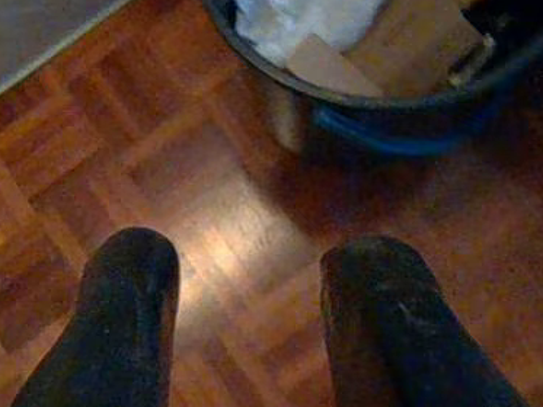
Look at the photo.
Given point 89,307 and point 355,253, the farther one from the lens is point 355,253.
Of point 275,15 and point 204,332, the more distant from the viewpoint is point 204,332.
Judging by eye, point 331,114 is 46.6 centimetres from the camera.
The scene depth at point 109,345 is 6.6 centimetres.
The camera is separated from point 245,247 by 70.3 centimetres.
